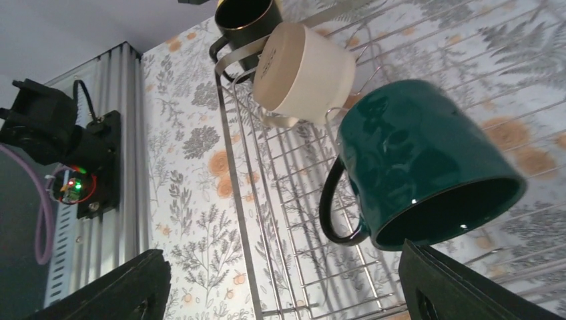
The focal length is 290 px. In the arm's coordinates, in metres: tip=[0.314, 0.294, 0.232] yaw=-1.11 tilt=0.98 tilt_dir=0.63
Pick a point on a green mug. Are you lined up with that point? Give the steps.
Green mug: at (420, 160)
Going straight down, the gripper lands at: (350, 304)
Offset right in the image ≈ 0.058 m
Offset up in the image ≈ 0.058 m
Image right, in the arm's axes = (cos(yaw), sin(yaw)) = (cos(-1.11), sin(-1.11)) = (0.445, -0.896)
Image up, in the arm's axes = (-sin(yaw), cos(yaw)) = (0.896, 0.445)
Move = offset right × image right + offset up × image up = 0.058 × (0.445, -0.896) + 0.058 × (0.896, 0.445) = (0.078, -0.026) m
Target = tip + move = (0.314, 0.294) + (0.078, -0.026) = (0.392, 0.268) m
Distance to move = √(0.078² + (-0.026)²) = 0.082 m
Lined up (within 0.02 m)? 0.082 ≥ 0.02, so no
